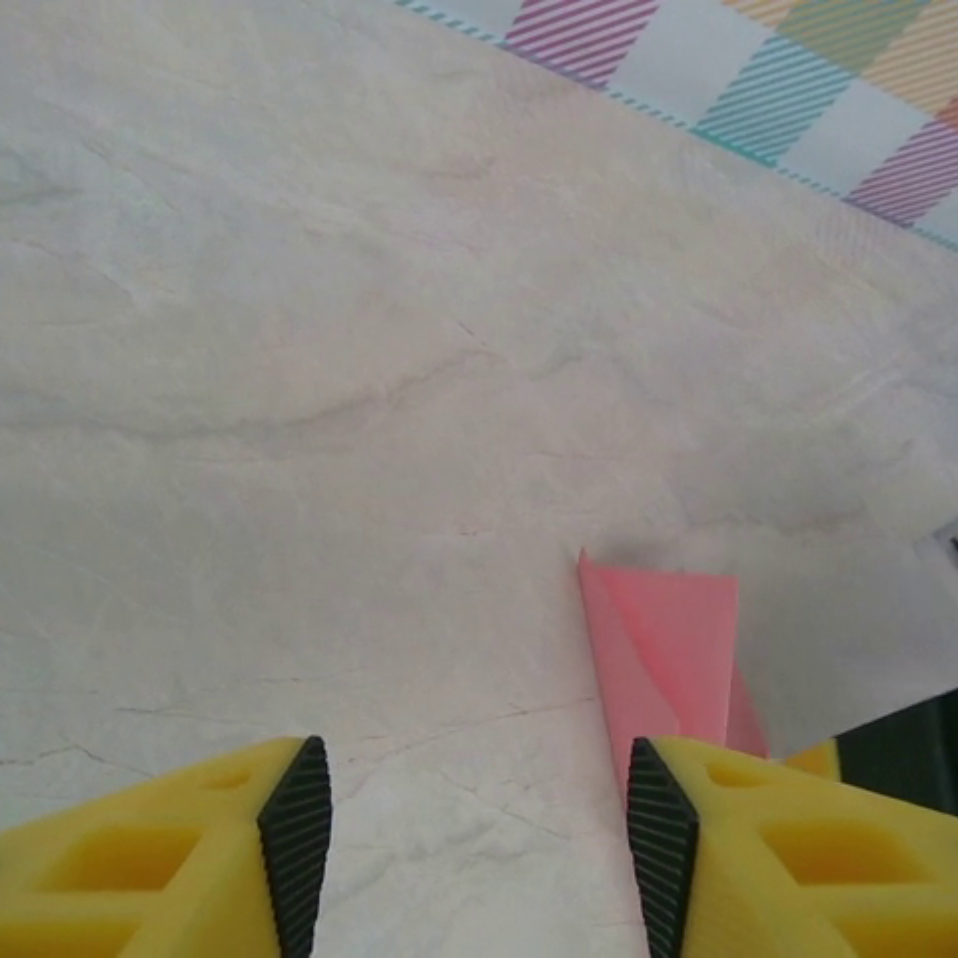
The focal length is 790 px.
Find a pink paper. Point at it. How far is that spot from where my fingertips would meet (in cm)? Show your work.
Where the fingertips would meet: at (478, 778), depth ≈ 9.3 cm
Pink paper: at (663, 627), depth ≈ 34.9 cm
Ahead = object depth - fingertip depth = 34.9 - 9.3 = 25.6 cm
Right of the fingertips ≈ 8.5 cm
Down from the fingertips ≈ 3.0 cm
Total distance = √(ahead² + right² + down²) = √(25.6² + 8.5² + 3.0²) = 27.1 cm
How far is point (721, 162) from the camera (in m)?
0.607
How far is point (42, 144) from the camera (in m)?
0.342
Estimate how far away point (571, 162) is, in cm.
51.5
